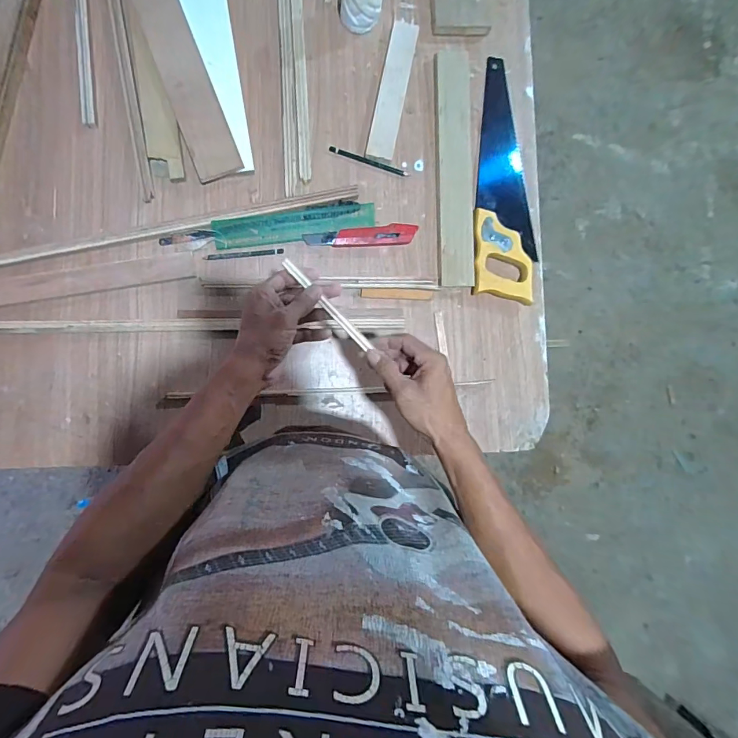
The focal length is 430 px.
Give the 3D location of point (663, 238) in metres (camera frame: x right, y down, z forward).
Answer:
(1.014, -0.464, 1.558)

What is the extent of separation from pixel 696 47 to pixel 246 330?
2.038m

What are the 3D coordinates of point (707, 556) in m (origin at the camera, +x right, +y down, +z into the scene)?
(1.177, 0.650, 1.650)

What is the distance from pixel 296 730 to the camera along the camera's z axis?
16.7 centimetres

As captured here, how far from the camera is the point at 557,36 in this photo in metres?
1.528

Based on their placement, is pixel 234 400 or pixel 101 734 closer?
pixel 101 734

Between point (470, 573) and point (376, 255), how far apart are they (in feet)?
1.633

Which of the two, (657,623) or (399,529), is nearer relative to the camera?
(399,529)

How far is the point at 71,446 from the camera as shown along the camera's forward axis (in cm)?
60.1

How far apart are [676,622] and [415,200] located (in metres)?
1.796

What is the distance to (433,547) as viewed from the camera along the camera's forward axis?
0.307 metres

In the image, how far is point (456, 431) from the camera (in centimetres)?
44.5

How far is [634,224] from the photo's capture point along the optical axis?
5.084 ft

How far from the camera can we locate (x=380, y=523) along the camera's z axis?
12.42 inches

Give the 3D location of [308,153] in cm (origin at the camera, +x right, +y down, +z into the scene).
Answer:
(-9.9, -34.6, 65.3)

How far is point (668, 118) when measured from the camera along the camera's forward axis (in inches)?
61.28

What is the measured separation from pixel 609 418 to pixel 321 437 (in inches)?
55.51

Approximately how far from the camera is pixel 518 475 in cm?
150.8

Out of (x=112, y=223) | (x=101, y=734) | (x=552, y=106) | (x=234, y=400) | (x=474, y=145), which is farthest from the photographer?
(x=552, y=106)

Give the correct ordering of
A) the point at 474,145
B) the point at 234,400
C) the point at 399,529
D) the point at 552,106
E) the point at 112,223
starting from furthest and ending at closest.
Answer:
the point at 552,106 > the point at 474,145 > the point at 112,223 > the point at 234,400 > the point at 399,529

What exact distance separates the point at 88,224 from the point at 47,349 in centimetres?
20.2

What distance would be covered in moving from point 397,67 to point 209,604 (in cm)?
77.2

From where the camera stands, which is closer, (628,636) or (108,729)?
(108,729)
